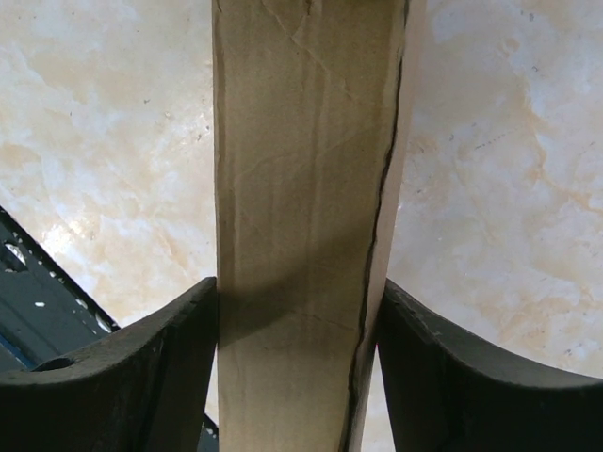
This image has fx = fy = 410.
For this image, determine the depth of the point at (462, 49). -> 18.5 centimetres
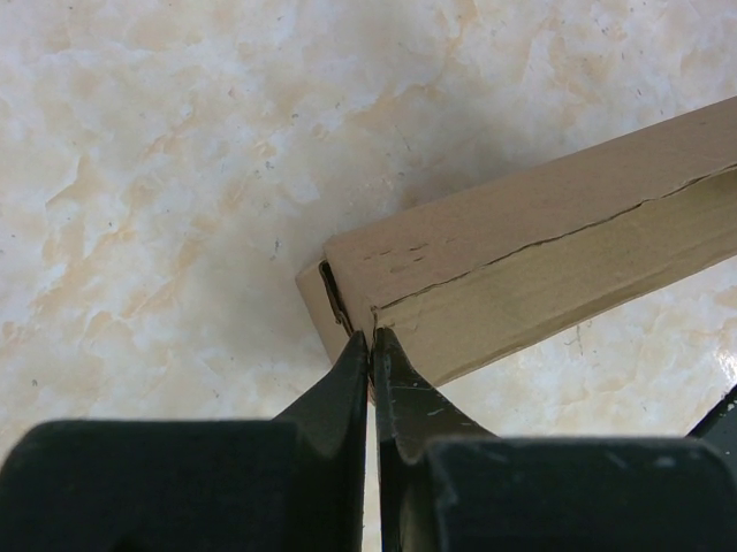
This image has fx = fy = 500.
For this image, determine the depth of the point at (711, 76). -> 30.2 centimetres
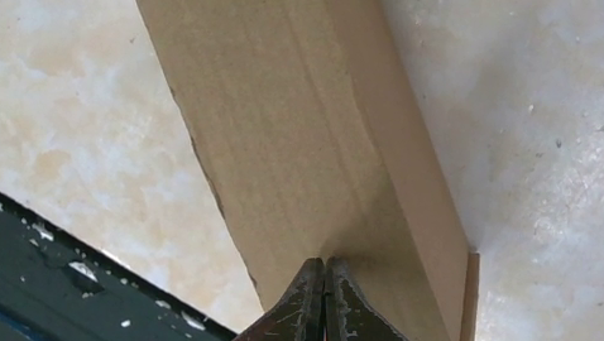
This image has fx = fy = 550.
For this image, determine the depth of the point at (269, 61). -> 14.5 centimetres
